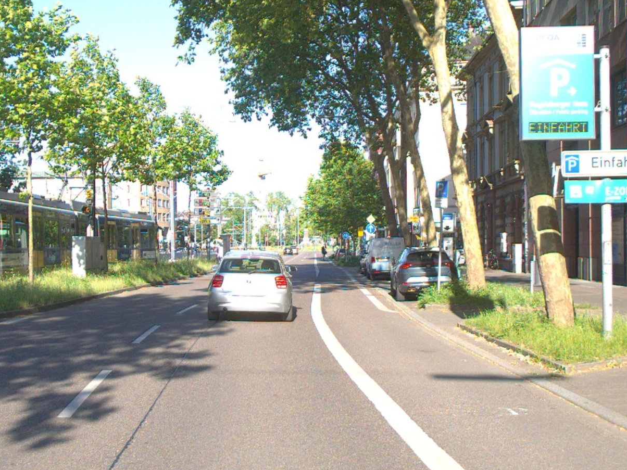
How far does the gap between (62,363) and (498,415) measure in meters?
5.64

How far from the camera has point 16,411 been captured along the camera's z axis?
7.45 meters

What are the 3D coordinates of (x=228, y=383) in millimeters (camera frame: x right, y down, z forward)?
(-934, 1563, 9235)

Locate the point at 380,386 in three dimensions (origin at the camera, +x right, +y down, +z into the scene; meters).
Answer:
(0.74, 1.60, 9.35)

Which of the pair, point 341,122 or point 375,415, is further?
point 341,122

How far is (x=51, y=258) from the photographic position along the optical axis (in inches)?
1359

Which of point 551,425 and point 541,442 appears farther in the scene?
point 551,425

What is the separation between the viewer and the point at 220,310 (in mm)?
16458

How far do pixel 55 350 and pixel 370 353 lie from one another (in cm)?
456

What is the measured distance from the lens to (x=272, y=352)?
12067mm

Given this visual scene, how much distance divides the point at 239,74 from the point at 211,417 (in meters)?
30.6

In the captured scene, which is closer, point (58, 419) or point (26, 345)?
point (58, 419)

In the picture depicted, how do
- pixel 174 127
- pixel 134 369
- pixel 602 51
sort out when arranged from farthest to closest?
1. pixel 174 127
2. pixel 602 51
3. pixel 134 369

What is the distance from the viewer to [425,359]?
1178cm

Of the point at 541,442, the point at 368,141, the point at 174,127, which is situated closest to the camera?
the point at 541,442

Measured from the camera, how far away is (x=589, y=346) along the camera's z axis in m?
11.1

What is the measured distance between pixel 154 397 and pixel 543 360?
5.52m

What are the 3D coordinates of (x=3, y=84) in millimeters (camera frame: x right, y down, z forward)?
(-7921, -3680, 21103)

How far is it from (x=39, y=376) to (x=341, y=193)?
70601 millimetres

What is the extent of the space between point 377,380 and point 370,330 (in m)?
6.01

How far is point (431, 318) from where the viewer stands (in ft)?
60.4

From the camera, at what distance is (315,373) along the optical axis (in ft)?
33.4

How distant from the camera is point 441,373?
10.5 meters
